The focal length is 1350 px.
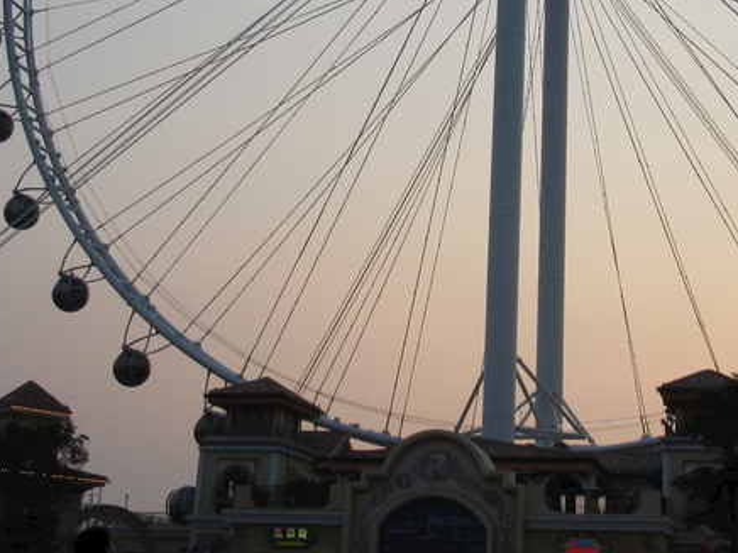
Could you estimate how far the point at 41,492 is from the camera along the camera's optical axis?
50229mm

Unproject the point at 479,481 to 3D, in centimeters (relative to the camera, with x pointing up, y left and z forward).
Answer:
(-631, -346, 4223)

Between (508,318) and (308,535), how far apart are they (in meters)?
12.5

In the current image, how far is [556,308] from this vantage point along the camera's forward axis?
39574 mm

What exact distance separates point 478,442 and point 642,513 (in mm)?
5565

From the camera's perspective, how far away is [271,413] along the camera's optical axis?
5639 centimetres

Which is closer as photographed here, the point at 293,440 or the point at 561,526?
the point at 561,526

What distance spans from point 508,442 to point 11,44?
54.1ft

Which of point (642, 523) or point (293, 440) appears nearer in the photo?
point (642, 523)

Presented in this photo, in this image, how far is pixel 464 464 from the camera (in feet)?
139

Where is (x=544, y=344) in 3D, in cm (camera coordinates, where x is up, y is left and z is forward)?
(-198, -515, 3959)

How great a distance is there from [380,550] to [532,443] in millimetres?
7038

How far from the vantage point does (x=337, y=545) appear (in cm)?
4352

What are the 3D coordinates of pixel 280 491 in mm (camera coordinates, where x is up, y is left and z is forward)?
(-7329, 2983, 47480)

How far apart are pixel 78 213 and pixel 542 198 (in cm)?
1324

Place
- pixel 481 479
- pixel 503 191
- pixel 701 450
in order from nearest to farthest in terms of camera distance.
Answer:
pixel 503 191 < pixel 481 479 < pixel 701 450

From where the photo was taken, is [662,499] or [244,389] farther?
[244,389]

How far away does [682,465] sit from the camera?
5004 centimetres

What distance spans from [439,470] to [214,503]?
47.4 ft

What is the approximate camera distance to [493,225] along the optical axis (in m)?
36.0

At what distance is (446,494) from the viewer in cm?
4238

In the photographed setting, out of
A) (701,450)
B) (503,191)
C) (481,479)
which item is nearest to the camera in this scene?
(503,191)

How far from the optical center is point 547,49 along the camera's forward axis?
128 feet
